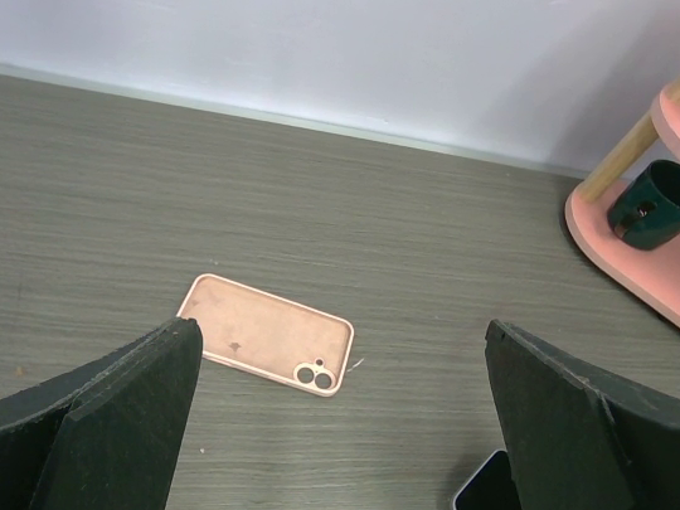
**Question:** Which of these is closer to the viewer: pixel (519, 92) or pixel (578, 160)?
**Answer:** Pixel (519, 92).

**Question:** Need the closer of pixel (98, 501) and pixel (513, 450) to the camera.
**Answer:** Pixel (98, 501).

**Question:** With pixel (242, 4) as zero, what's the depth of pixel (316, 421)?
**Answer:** Approx. -128 millimeters.

